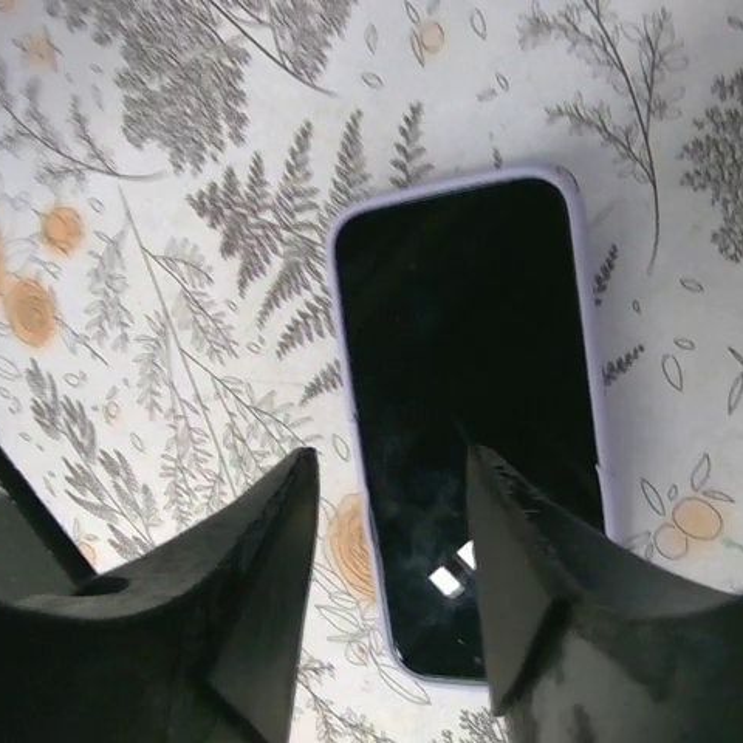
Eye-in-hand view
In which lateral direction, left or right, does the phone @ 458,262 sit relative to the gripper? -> right
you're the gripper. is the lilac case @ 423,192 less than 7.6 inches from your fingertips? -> yes
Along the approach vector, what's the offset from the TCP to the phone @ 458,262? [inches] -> 2.5
